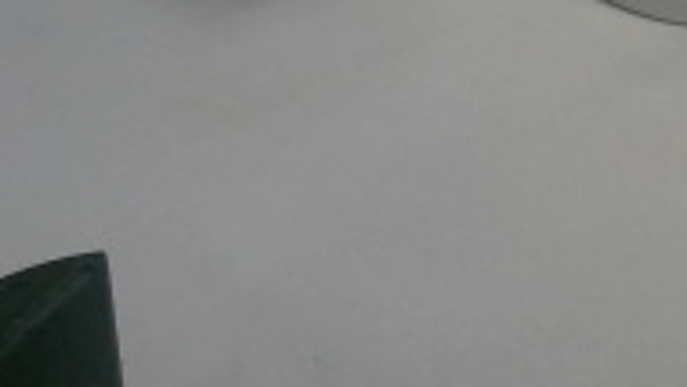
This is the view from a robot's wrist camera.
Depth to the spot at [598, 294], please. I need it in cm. Estimated at 22.1 cm.
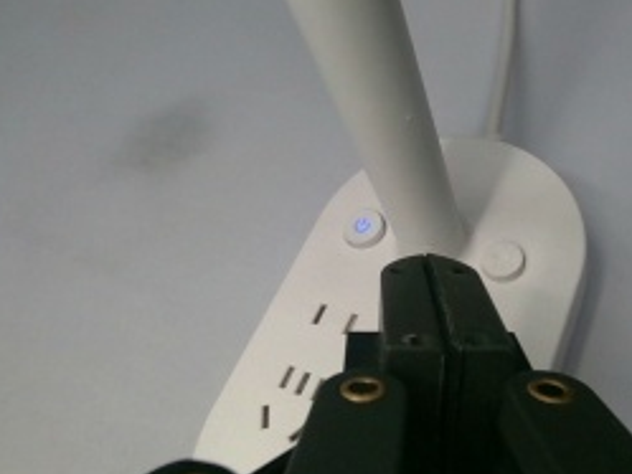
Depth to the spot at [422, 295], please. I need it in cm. Estimated at 8.9 cm.
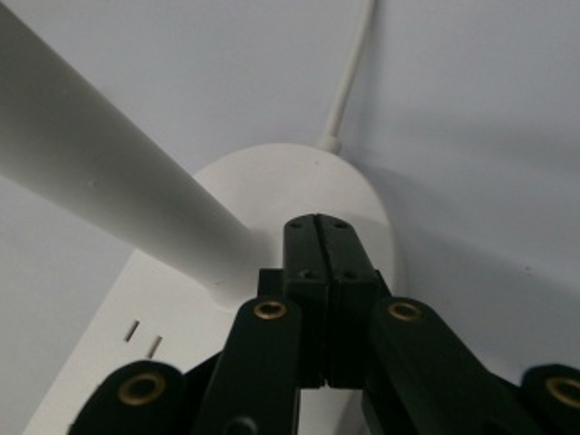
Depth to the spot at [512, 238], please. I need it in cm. Estimated at 13.7 cm.
